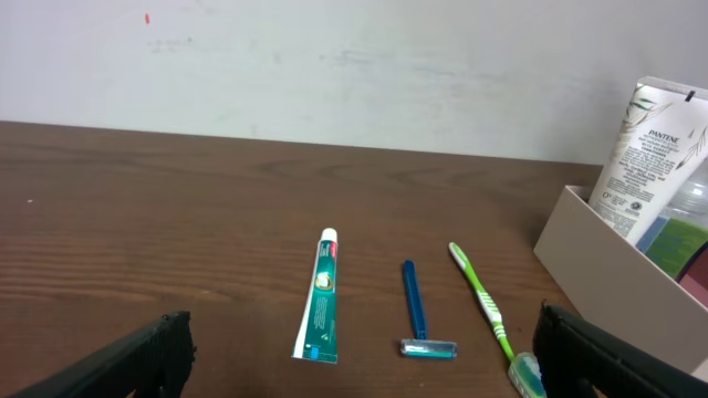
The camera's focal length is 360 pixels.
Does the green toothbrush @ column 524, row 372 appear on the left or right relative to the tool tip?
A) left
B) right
B) right
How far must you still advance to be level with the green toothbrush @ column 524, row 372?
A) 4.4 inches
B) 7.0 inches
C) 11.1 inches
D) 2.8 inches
A) 4.4 inches
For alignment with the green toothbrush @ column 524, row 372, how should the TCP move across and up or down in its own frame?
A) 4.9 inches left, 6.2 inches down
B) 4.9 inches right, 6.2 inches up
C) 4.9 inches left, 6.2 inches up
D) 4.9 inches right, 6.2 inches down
D) 4.9 inches right, 6.2 inches down
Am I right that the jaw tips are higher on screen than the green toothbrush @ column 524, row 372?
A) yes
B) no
A) yes
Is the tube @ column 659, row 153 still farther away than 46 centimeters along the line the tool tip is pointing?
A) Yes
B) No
B) No
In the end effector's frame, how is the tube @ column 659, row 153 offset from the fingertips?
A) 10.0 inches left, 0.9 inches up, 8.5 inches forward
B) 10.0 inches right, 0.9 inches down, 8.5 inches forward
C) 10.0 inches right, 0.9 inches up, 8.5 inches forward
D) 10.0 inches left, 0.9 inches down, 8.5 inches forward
B) 10.0 inches right, 0.9 inches down, 8.5 inches forward
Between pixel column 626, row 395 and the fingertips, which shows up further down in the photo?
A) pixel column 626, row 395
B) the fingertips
A) pixel column 626, row 395
